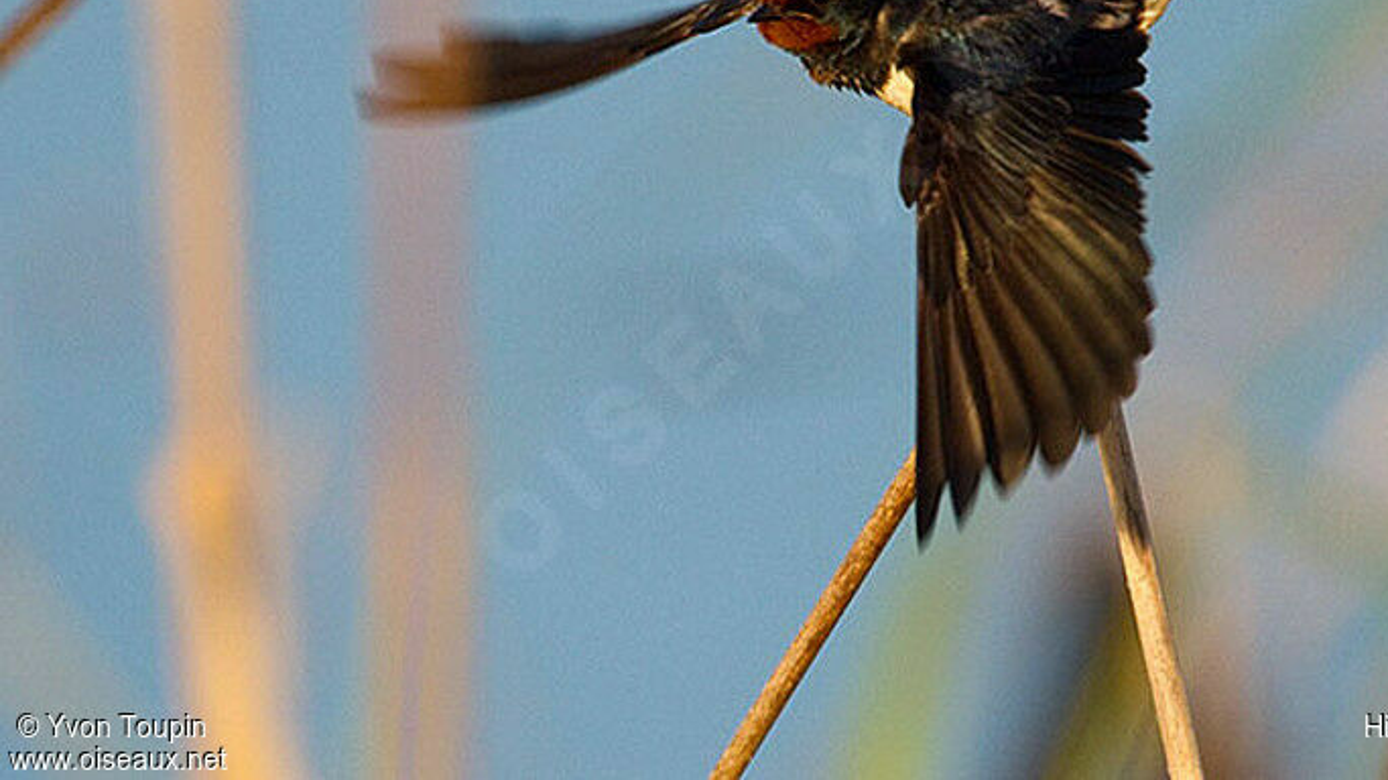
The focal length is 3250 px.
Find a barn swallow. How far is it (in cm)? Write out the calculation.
Location: (968, 145)
Edge pixels: (383, 63), (1147, 169)
Size in pixels = sqrt((1147 - 383)^2 + (169 - 63)^2) = 771 px
Real size: about 13.5 cm
Depth = focal length * real size / size in pixels = 3250 * 13.5 / 771 = 56.9 cm
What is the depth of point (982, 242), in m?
0.558
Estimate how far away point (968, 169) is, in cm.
56.6
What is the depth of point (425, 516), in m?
0.500
